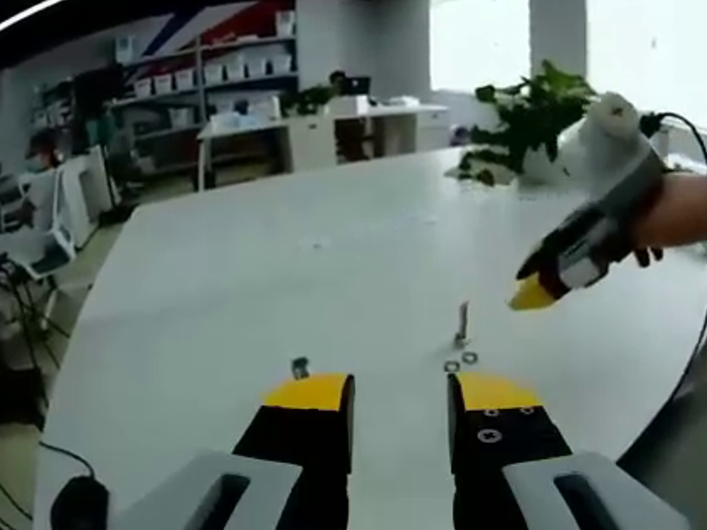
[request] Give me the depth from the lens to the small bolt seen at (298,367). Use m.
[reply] 0.33 m
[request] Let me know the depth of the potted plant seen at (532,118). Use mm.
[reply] 811 mm
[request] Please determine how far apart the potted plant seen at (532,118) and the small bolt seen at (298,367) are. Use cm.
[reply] 87 cm
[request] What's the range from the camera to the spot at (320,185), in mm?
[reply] 1039 mm
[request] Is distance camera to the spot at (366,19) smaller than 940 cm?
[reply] Yes
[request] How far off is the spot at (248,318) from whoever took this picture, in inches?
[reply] 20 in
